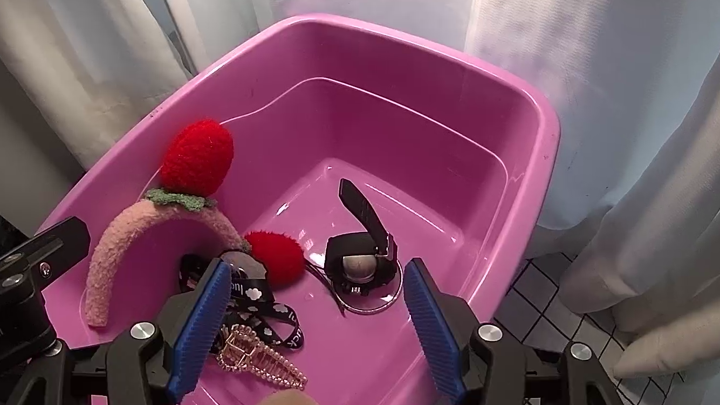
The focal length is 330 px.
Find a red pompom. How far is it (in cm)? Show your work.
Pixel: (275, 255)
Opposite edges: (262, 230), (297, 280)
Size in the image = sqrt((297 - 262)^2 + (280 - 230)^2) = 61 px
Actual size: about 6.0 cm
Distance from the camera = focal length * actual size / size in the image = 330 * 6.0 / 61 = 32.5 cm
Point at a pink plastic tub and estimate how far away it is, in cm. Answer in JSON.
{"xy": [424, 48], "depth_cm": 22.5}
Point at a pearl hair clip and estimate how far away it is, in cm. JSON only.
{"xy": [262, 361], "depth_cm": 27.9}
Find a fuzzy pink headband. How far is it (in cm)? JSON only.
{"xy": [127, 237], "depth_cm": 21.8}
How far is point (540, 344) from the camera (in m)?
0.248
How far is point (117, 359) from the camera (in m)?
0.060
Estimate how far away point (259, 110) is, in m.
0.302
